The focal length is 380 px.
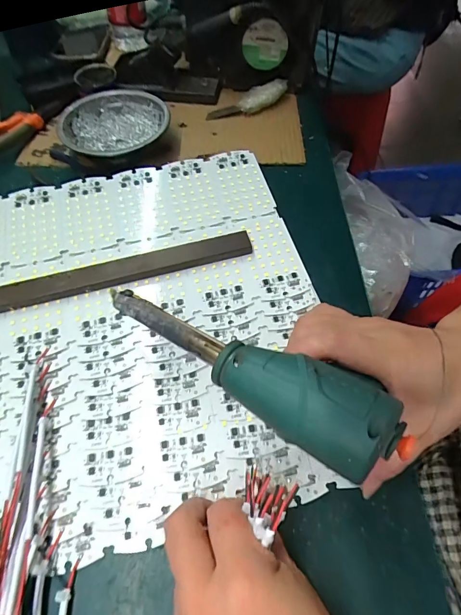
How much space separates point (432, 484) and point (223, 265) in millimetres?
244

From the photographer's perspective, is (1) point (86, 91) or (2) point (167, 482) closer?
(2) point (167, 482)

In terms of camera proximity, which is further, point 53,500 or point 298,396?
point 53,500

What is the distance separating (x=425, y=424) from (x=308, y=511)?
94 mm

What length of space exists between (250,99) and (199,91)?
3.19 inches

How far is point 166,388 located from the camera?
0.28 meters

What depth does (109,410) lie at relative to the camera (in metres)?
0.28

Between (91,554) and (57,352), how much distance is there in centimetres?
13.9

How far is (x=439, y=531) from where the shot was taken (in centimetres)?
27.6

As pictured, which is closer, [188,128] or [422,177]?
[188,128]

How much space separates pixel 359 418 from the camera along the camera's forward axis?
162mm

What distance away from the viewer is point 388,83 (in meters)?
1.16

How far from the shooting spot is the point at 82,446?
0.26m

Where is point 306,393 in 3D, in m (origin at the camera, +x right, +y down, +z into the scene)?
(0.035, 0.039, 0.172)

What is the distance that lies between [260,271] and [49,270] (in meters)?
0.18

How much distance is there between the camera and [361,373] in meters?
0.22

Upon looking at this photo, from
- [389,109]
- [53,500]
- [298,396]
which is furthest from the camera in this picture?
[389,109]

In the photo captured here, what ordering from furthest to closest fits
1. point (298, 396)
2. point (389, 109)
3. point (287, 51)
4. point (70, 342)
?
point (389, 109) > point (287, 51) > point (70, 342) > point (298, 396)

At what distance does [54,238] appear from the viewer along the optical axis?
13.35 inches

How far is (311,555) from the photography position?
0.24m

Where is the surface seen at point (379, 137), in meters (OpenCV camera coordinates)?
(0.582, -0.662, 1.465)

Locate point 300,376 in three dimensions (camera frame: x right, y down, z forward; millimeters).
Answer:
(33, 32, 177)

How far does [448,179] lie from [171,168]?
113.6 cm
